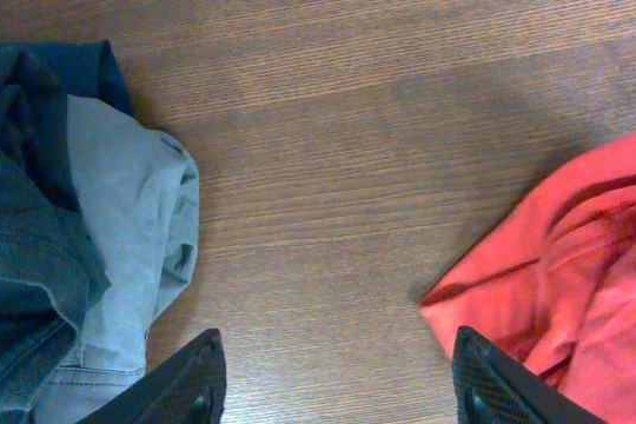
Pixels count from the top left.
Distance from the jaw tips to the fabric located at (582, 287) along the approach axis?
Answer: It's 4.1 in.
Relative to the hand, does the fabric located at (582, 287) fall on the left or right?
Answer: Going by the photo, right.
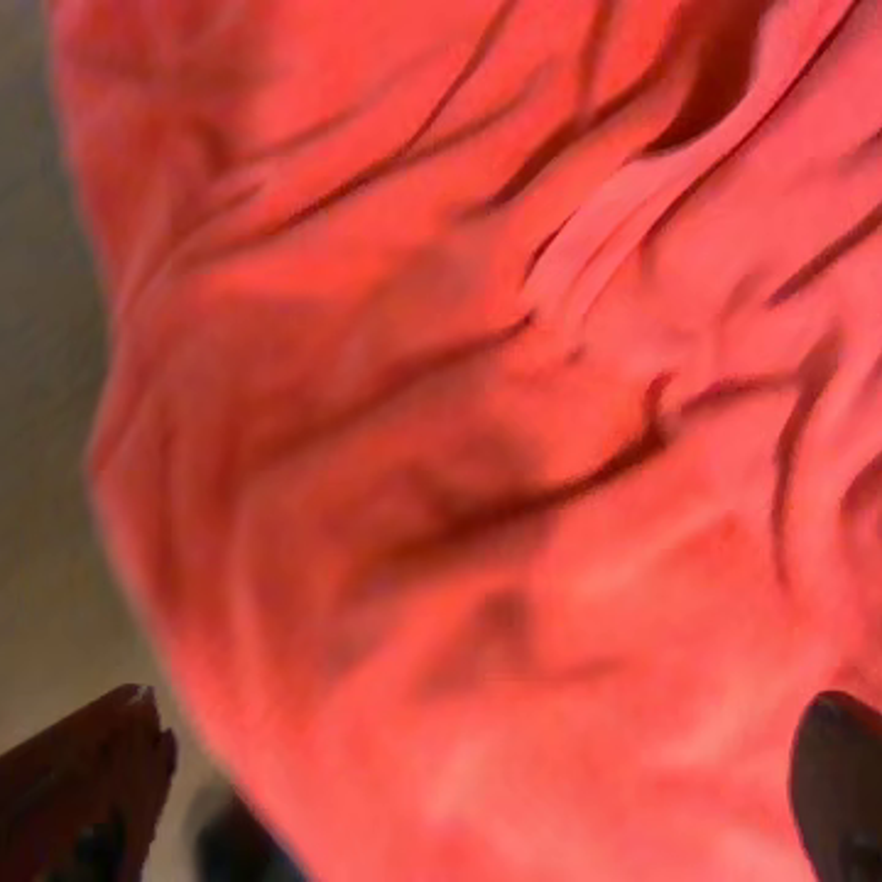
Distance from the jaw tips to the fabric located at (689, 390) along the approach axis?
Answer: It's 3.3 in.
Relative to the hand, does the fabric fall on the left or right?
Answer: Going by the photo, right.
